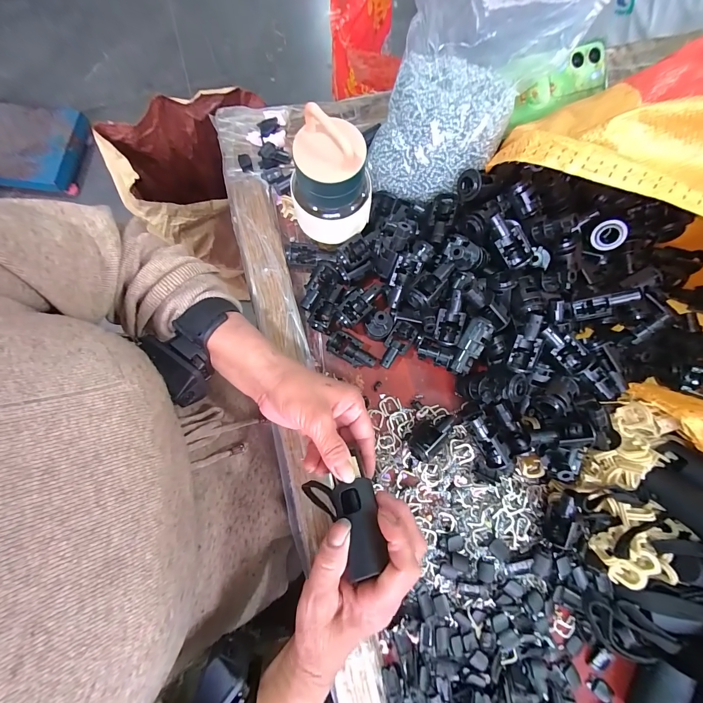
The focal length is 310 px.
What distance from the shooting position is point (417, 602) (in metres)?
0.29

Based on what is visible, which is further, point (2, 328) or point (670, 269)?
point (670, 269)

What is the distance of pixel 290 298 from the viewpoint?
1.077 feet

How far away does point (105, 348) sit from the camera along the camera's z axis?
205 mm

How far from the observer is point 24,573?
13.9cm

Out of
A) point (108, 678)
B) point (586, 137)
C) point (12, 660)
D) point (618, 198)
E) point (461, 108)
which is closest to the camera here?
point (12, 660)

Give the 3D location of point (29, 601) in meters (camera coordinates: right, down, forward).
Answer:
(-0.144, 0.112, 0.138)

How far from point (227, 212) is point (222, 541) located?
0.55m

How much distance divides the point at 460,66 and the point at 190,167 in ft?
2.07

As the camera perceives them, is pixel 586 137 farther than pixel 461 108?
No

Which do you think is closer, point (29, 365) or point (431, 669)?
point (29, 365)

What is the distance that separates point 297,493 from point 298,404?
0.12 m

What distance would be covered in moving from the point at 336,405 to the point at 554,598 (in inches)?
10.69

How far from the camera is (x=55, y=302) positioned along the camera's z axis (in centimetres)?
21.8

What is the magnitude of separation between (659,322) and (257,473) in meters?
0.43

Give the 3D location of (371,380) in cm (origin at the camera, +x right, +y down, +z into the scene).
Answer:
(2.2, 3.1, 33.2)

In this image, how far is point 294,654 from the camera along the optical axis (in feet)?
0.70

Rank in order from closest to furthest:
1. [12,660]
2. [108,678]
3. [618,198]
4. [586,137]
[12,660], [108,678], [586,137], [618,198]

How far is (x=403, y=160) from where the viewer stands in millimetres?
303

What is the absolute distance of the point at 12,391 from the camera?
158 mm

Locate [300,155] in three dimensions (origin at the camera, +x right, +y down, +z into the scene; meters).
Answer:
(-0.041, -0.159, 0.252)

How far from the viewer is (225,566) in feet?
0.87

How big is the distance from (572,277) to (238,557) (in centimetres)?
39.6
